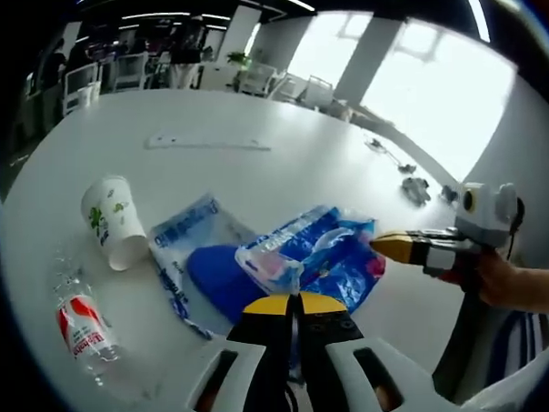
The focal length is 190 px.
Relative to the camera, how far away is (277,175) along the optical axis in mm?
380

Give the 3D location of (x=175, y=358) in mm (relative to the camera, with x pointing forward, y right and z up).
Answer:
(114, -92, -134)

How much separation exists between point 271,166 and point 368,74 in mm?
2788

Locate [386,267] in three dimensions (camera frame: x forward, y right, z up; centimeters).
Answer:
(27.9, 19.2, -10.6)

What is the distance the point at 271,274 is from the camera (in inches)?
5.19

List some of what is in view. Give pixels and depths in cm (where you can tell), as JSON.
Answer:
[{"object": "flat white strip", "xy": [206, 142], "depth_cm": 39.4}, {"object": "blue plastic bag", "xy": [329, 251], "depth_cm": 15.8}, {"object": "paper cup", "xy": [114, 219]}, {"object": "white table", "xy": [279, 169], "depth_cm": 39.8}, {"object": "clear plastic bottle", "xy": [86, 331]}]

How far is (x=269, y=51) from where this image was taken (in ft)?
13.70

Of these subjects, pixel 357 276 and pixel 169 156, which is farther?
pixel 169 156

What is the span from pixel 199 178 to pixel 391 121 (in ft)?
8.22

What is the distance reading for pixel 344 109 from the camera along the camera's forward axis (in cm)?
183.3

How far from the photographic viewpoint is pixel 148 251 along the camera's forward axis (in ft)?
0.57

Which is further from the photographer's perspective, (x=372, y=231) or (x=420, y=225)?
(x=420, y=225)

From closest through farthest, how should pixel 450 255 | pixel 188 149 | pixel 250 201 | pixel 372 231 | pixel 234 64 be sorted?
pixel 450 255 → pixel 372 231 → pixel 250 201 → pixel 188 149 → pixel 234 64

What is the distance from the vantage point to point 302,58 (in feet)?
10.67

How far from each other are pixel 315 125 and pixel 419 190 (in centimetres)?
53.1

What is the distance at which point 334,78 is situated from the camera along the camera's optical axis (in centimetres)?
267.9

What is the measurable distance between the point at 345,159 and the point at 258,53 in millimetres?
5767

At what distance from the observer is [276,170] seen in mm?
393
